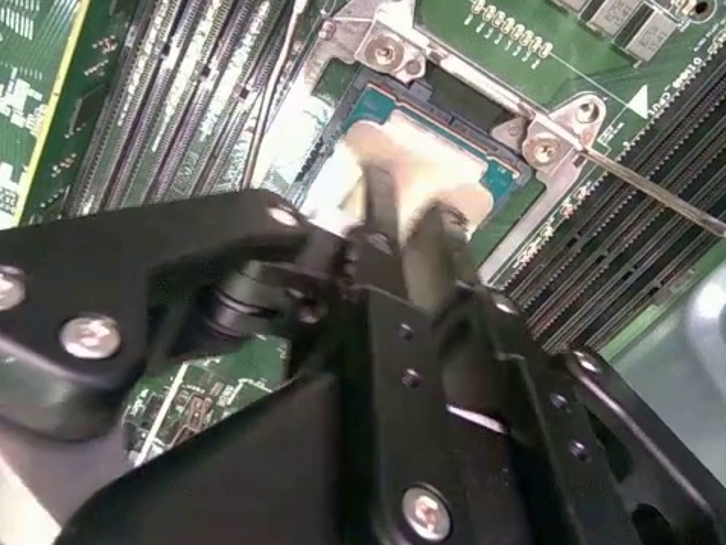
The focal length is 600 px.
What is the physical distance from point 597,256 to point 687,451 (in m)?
0.076

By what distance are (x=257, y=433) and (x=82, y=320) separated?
0.023 metres

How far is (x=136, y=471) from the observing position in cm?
6.2

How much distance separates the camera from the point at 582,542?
70 millimetres

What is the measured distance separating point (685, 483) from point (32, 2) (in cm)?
16.9

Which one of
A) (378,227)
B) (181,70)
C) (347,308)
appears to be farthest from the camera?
(181,70)

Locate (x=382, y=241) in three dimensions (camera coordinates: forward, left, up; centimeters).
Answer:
(11.9, -0.4, 0.6)

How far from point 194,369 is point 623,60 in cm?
16.0

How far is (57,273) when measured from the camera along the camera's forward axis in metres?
0.071

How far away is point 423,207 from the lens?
15.5cm

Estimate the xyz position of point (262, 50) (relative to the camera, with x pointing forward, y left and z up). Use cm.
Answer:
(14.3, 2.4, 5.4)

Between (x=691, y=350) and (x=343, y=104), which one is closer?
(x=343, y=104)

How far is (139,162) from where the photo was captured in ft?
0.526

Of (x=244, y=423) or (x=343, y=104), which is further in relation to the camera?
(x=343, y=104)

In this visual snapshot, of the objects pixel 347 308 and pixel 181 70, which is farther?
pixel 181 70

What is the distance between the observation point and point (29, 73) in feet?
0.493

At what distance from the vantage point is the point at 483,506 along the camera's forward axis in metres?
0.077

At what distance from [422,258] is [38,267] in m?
0.088

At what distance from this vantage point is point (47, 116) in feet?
0.397

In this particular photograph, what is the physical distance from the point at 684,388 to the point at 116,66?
0.172 metres

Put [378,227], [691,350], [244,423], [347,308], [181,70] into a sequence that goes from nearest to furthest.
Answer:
[244,423] → [347,308] → [378,227] → [181,70] → [691,350]

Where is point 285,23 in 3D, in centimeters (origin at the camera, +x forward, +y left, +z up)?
(14.0, 1.8, 5.9)

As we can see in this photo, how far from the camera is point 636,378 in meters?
0.184
